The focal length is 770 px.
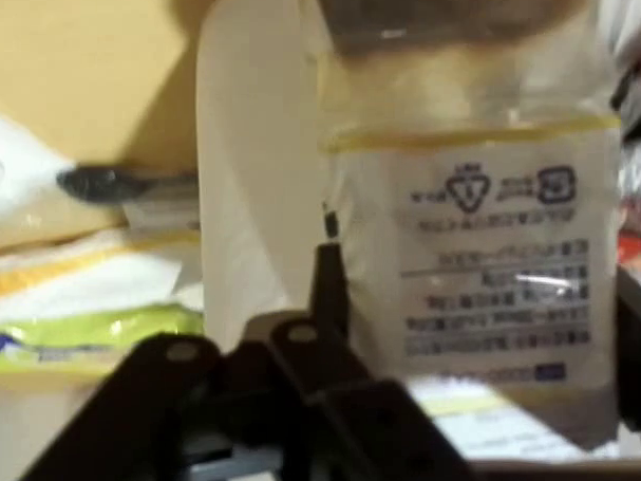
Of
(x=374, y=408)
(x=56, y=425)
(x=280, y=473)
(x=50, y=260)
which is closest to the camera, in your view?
(x=374, y=408)

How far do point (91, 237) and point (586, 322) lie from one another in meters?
0.38

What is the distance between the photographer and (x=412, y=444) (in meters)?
0.09

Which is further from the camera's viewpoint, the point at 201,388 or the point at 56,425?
the point at 56,425

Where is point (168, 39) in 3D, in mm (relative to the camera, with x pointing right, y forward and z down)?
(-68, 343, -90)

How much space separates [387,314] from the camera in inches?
5.21

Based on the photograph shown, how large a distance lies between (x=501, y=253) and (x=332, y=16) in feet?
0.16

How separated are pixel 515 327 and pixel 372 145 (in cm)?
3.9

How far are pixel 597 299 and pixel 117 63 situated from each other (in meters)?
0.28

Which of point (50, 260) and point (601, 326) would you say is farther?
point (50, 260)

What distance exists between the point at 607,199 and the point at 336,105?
48 mm

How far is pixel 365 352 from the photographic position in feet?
0.45

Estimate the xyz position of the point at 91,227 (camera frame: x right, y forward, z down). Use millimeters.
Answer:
(-137, 463, -8)

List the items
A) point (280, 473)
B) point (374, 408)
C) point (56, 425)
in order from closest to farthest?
point (374, 408), point (280, 473), point (56, 425)

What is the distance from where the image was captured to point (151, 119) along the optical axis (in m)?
0.39

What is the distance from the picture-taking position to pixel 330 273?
5.79 inches

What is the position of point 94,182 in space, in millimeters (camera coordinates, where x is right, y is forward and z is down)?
(-122, 419, -32)

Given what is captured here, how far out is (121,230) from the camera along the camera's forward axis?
0.46 meters

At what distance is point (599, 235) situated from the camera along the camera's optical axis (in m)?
0.13

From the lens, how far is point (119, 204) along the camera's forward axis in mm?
433

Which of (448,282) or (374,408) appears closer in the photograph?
(374,408)

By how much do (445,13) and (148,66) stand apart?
0.26 metres

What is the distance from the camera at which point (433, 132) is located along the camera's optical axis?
4.96 inches
